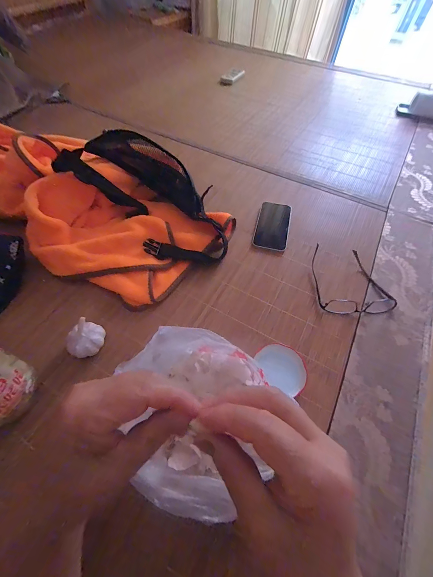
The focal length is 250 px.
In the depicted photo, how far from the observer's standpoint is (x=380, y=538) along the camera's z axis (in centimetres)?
28.9

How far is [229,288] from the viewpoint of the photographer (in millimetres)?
470

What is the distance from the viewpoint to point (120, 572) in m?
0.281

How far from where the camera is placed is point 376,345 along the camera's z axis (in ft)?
1.348

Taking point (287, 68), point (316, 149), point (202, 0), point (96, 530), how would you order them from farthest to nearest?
point (202, 0) > point (287, 68) > point (316, 149) > point (96, 530)

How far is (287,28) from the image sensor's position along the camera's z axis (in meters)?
1.519

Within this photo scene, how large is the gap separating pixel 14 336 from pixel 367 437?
56.2 centimetres

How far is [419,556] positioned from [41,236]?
1.210 metres

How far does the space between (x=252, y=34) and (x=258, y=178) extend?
169.5 cm

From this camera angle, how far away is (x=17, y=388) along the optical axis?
0.999ft

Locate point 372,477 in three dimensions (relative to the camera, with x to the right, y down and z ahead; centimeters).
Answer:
(20.0, 24.4, 31.8)

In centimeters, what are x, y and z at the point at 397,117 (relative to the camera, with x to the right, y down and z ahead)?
(64.4, -60.8, 88.0)

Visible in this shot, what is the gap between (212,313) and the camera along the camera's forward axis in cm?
44.0

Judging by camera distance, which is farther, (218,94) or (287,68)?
(287,68)

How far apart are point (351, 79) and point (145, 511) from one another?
5.312 ft

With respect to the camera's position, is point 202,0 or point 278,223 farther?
point 202,0

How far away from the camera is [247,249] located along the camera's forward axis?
52.5cm

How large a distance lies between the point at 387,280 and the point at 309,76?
1157 millimetres

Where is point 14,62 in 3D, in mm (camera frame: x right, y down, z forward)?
(-922, -1033, 1131)

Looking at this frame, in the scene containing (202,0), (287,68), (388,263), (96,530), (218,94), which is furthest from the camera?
(202,0)

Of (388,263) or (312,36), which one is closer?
(388,263)

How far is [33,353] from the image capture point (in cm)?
39.1

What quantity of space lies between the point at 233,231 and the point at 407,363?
39.5 centimetres
